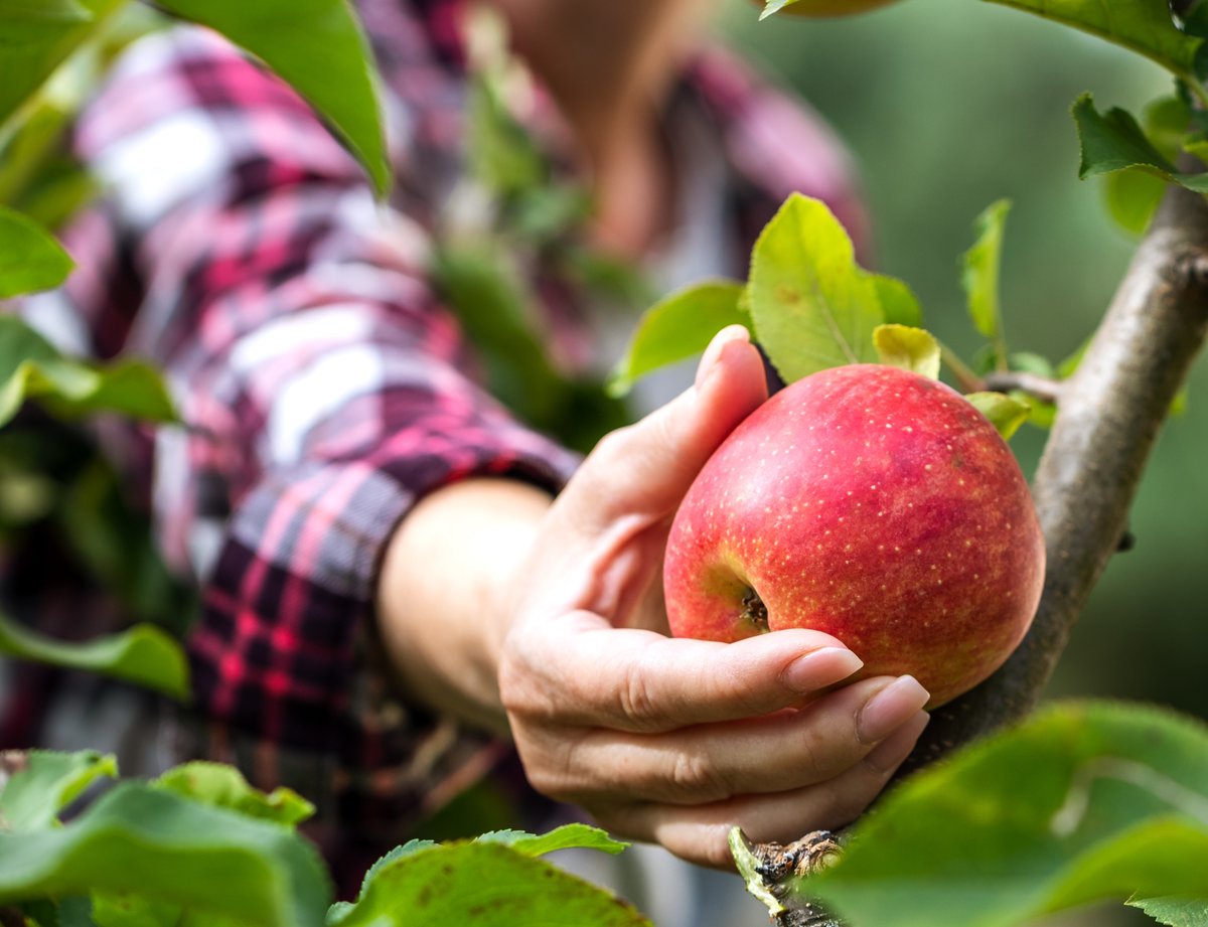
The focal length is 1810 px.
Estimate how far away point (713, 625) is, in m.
0.404
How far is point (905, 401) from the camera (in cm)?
38.5
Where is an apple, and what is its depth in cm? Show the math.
Position in the image: (863, 527)
Endpoints: (682, 506), (1044, 553)
Size in pixels = sqrt((1044 - 682)**2 + (553 - 506)**2) = 365 px
Actual size ~ 7.6 cm
Depth = focal length * actual size / size in pixels = 1810 * 7.6 / 365 = 37.7 cm
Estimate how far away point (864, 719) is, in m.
0.367
